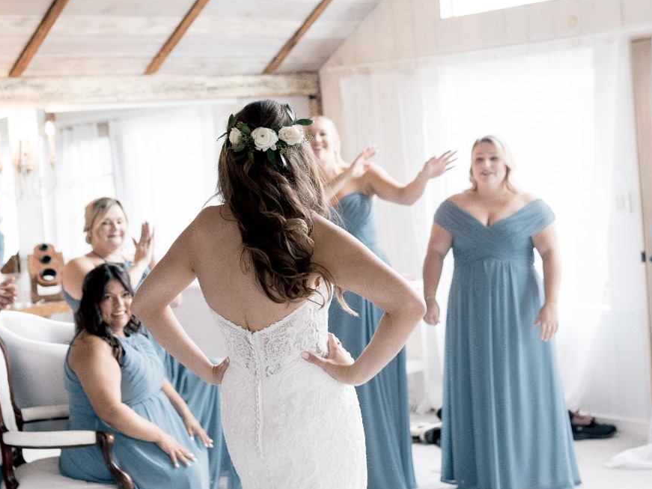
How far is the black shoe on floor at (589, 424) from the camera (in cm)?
603.1
